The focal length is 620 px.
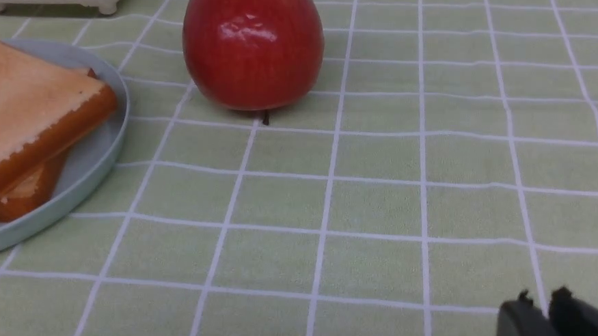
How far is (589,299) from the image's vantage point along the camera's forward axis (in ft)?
0.860

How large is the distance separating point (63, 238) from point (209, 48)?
0.121 meters

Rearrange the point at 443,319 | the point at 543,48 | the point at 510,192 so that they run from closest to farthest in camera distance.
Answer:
1. the point at 443,319
2. the point at 510,192
3. the point at 543,48

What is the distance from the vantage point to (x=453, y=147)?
13.47 inches

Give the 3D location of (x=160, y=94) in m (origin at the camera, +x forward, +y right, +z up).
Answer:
(0.391, -0.087, 0.046)

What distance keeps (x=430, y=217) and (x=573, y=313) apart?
0.663ft

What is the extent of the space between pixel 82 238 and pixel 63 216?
20mm

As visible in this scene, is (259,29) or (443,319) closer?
(443,319)

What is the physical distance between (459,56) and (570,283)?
192 mm

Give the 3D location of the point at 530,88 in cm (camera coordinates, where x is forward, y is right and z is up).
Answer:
(38.3, 14.2, 4.9)

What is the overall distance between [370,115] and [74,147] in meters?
0.169

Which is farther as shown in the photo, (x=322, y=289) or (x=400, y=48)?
(x=400, y=48)

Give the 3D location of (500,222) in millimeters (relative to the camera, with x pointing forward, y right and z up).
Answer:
(298, 97, -27)

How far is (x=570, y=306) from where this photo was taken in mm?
103

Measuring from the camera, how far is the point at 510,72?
0.397 m

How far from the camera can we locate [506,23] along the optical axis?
0.445 meters

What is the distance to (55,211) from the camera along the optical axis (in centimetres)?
29.9

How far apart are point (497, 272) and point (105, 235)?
0.604 feet

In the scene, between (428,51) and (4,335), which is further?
(428,51)

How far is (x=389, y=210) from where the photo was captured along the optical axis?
1.008 feet

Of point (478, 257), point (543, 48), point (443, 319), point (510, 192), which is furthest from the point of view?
point (543, 48)

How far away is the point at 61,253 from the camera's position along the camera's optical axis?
0.958ft

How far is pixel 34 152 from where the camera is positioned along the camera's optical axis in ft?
0.995
